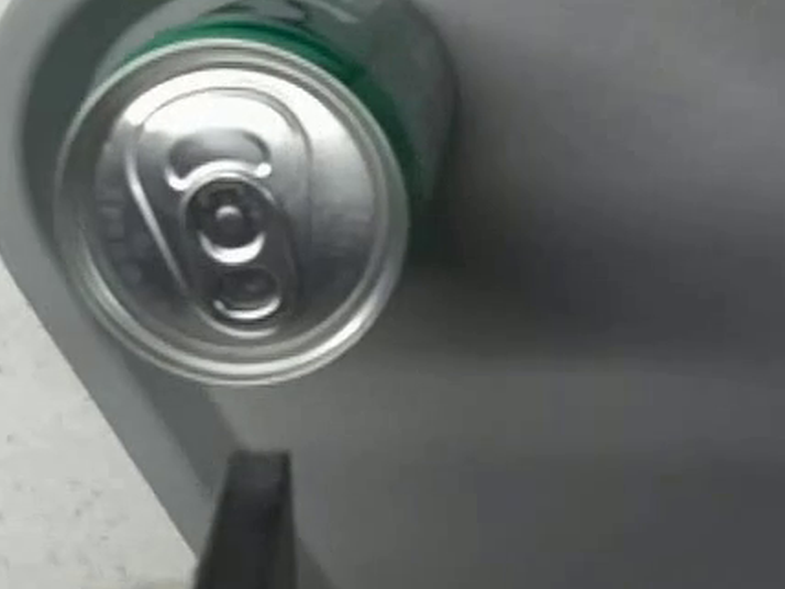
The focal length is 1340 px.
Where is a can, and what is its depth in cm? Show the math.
Pixel: (254, 147)
Edge pixels: (84, 105), (411, 229)
Apparent span = √((411 − 84)² + (229 − 105)²) = 350 px
True span ≈ 5.2 cm
Distance = focal length × true span ÷ apparent span = 1340 × 5.2 ÷ 350 = 19.9 cm
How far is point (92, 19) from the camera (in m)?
0.288
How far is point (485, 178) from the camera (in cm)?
30.2
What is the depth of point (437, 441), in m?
0.326
